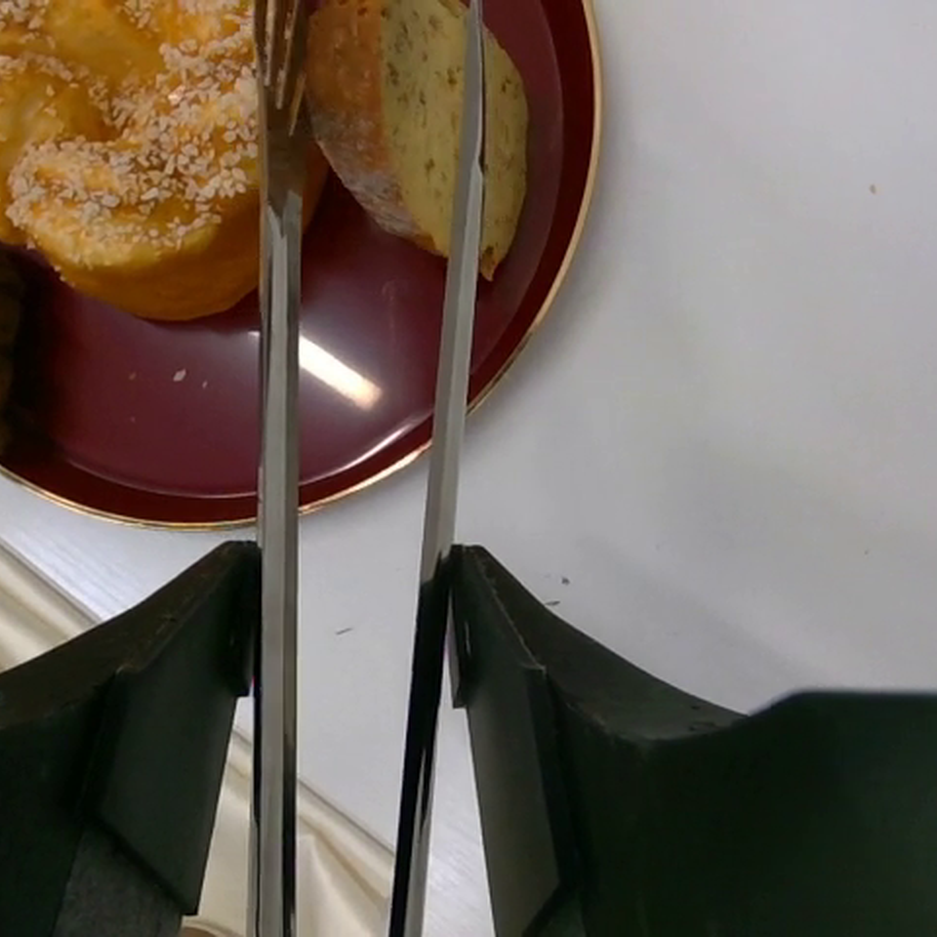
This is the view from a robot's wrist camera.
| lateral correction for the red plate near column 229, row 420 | Left |
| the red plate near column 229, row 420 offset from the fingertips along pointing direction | 12.9 centimetres |
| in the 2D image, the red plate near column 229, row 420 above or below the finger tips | Above |
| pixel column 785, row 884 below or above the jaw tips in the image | Below |
